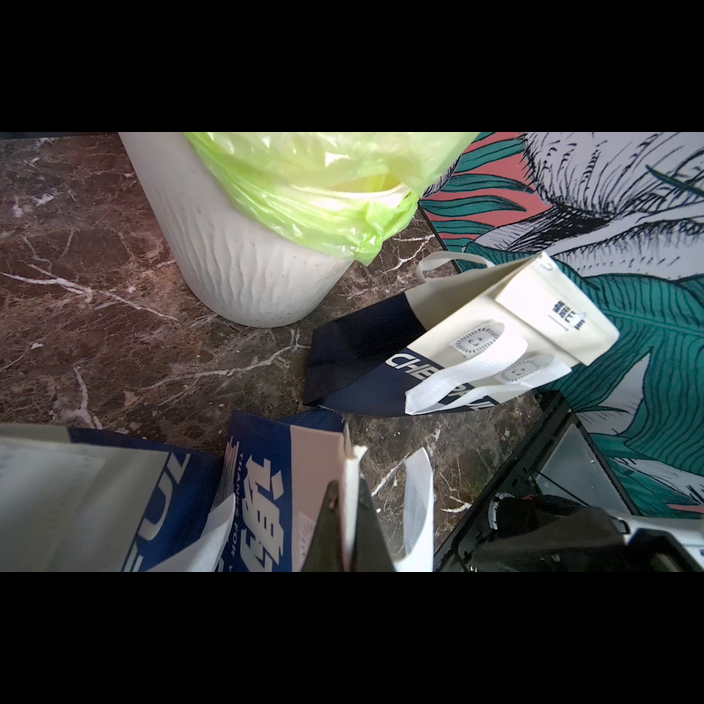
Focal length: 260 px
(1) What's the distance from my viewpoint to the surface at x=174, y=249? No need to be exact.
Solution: 248 millimeters
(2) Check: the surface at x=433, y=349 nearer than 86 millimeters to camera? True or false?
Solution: false
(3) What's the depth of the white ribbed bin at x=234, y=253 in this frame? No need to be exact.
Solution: 199 millimeters
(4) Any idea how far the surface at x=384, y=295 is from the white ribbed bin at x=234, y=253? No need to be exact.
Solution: 305 millimeters
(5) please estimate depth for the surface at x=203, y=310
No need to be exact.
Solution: 333 millimeters
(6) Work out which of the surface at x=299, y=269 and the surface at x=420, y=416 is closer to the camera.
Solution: the surface at x=299, y=269
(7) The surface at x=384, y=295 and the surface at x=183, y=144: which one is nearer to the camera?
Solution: the surface at x=183, y=144
